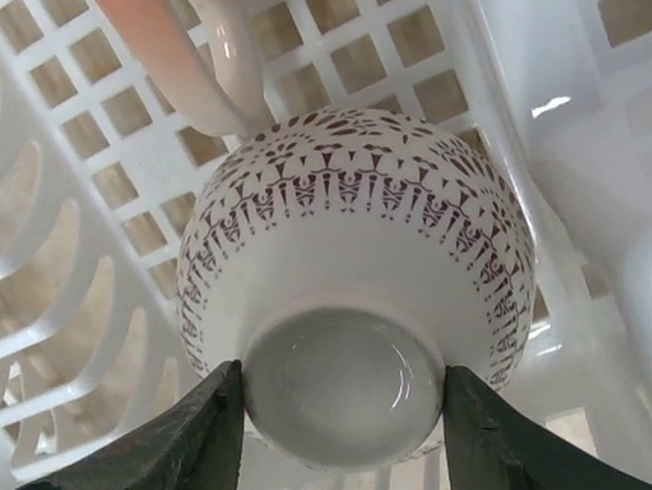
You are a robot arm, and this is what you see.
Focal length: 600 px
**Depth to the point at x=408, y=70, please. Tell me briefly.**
The depth of the point at x=408, y=70 is 19.2 centimetres.

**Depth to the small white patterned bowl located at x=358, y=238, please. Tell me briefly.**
The depth of the small white patterned bowl located at x=358, y=238 is 14.1 centimetres.

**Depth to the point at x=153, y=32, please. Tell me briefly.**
The depth of the point at x=153, y=32 is 13.2 centimetres.

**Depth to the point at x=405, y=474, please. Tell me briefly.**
The depth of the point at x=405, y=474 is 26.2 centimetres.

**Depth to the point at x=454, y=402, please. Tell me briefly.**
The depth of the point at x=454, y=402 is 11.9 centimetres.

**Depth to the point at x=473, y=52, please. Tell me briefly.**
The depth of the point at x=473, y=52 is 18.7 centimetres.

